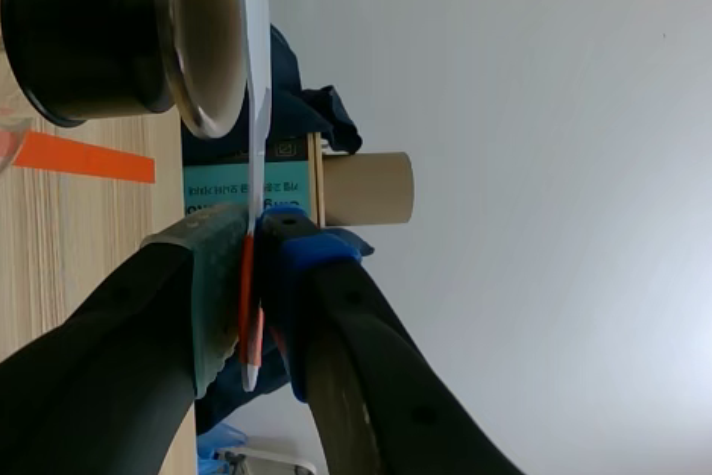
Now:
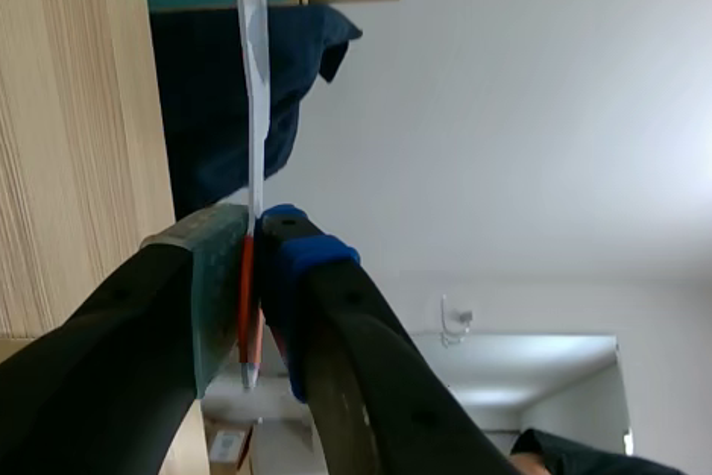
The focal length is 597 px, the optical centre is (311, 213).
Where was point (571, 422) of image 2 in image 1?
out of view
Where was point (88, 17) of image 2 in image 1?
[138, 245]
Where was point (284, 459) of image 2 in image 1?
out of view
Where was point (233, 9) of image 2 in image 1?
hidden
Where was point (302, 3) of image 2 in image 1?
[320, 226]
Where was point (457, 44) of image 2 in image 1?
[464, 250]
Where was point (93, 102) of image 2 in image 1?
hidden
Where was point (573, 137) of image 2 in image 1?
[586, 337]
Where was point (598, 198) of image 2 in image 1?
[622, 399]
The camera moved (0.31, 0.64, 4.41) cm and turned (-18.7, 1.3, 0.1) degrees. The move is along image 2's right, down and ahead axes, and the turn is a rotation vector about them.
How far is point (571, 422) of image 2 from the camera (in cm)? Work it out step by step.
Match in image 1: out of view, so can't triangulate
Estimated depth: about 252.7 cm
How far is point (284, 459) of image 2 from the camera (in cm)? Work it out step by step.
Match in image 1: out of view, so can't triangulate
Estimated depth: about 224.4 cm
